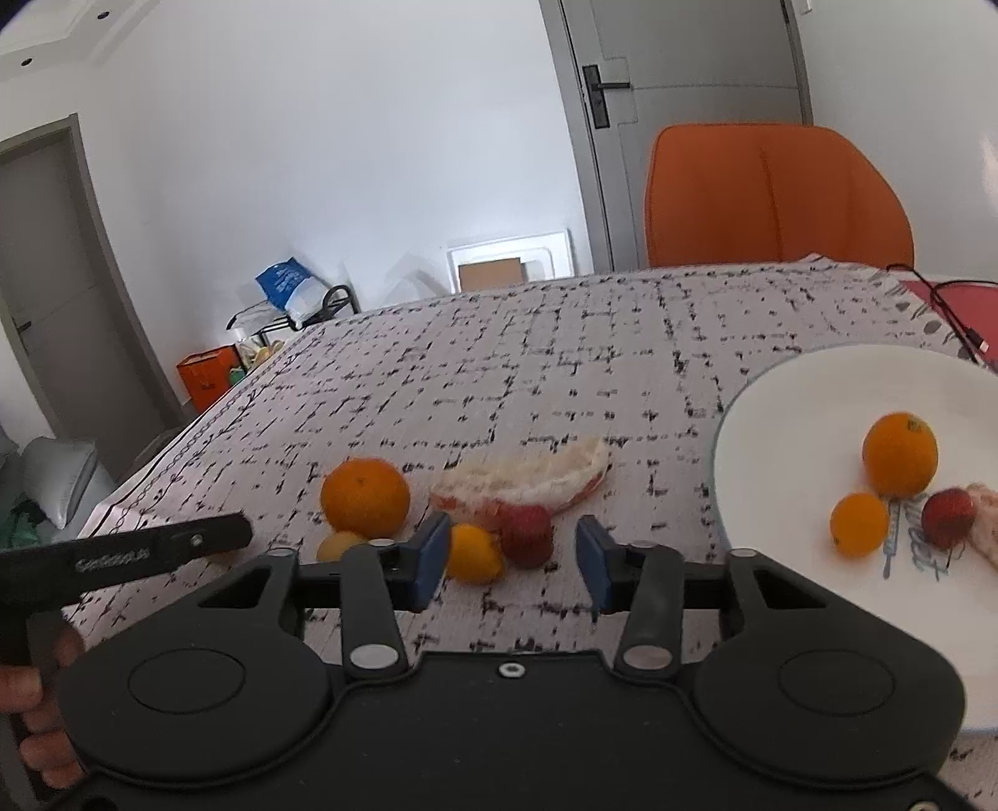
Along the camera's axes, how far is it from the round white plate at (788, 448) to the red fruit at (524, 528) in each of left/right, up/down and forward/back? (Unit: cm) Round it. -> left 11 cm, down 3 cm, forward 0 cm
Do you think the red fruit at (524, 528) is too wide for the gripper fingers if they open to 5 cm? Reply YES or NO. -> NO
